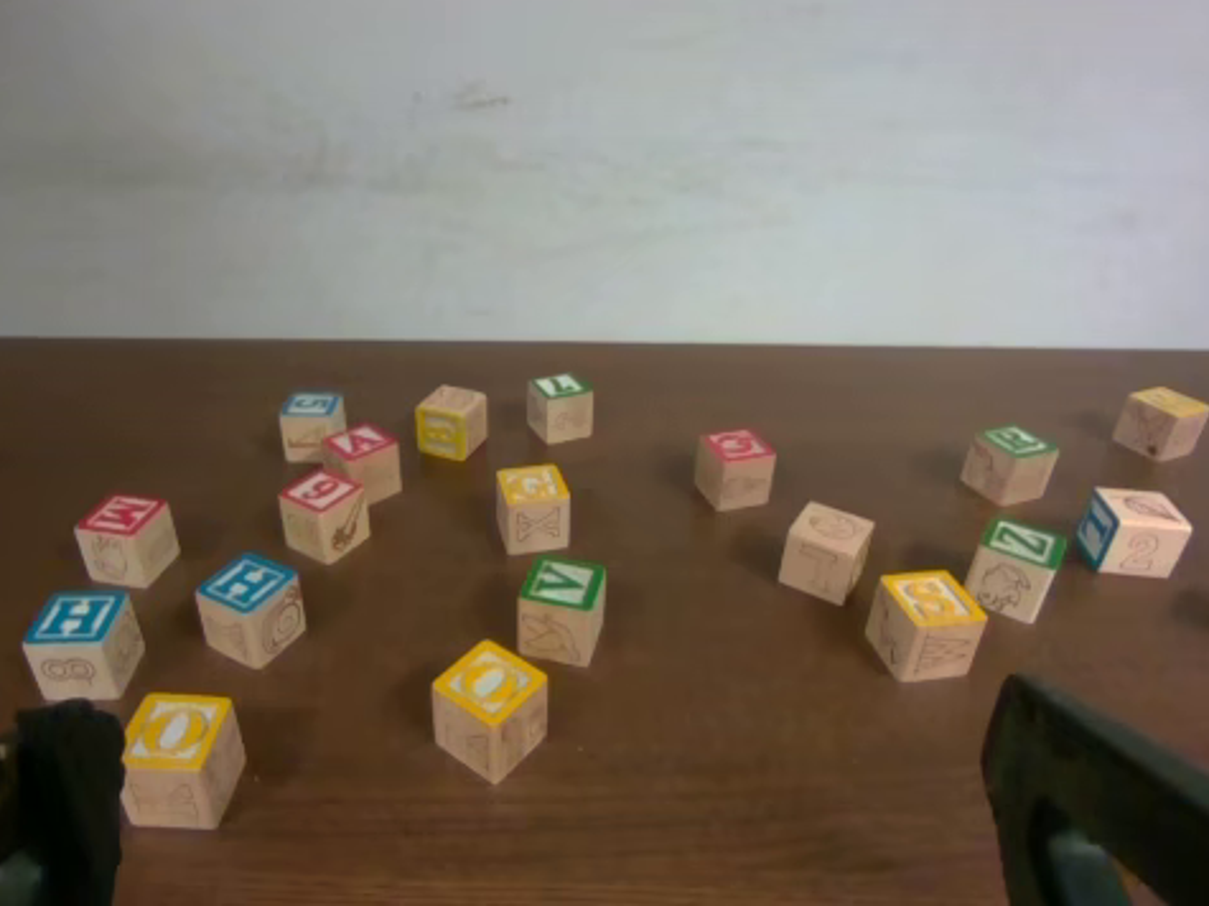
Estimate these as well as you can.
Q: With the gripper opened to 0.017 m, will the block located at (489, 693) fit between the fingers? Reply YES or NO.
A: NO
Q: In this picture, how far from the camera is the block located at (489, 693)? Tell me briefly.
A: The camera sees the block located at (489, 693) at a depth of 0.286 m.
